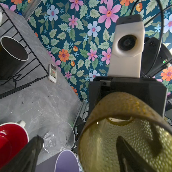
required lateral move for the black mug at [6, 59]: left
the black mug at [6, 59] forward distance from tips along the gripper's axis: 20.0 cm
